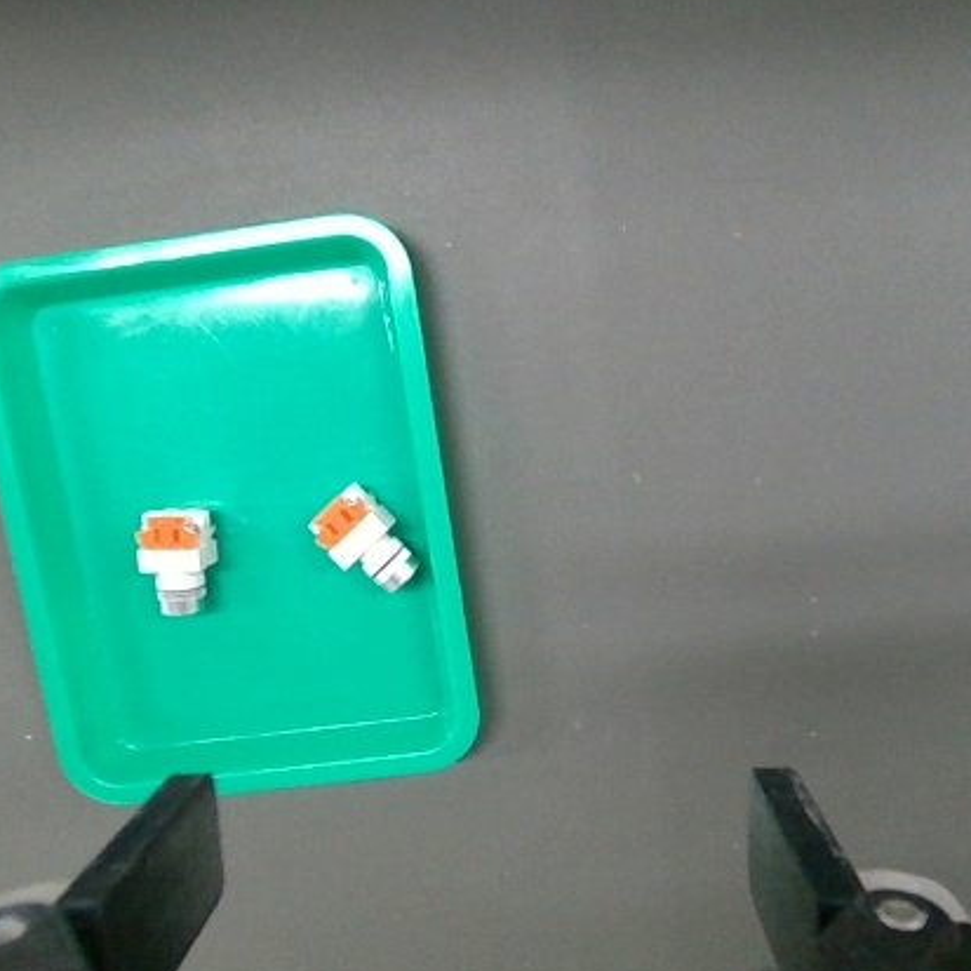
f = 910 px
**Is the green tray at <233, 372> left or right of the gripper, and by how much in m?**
0.179 m to the left

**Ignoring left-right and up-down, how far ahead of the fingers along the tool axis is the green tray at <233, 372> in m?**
0.395 m

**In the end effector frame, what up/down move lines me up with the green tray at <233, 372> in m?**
0.097 m up

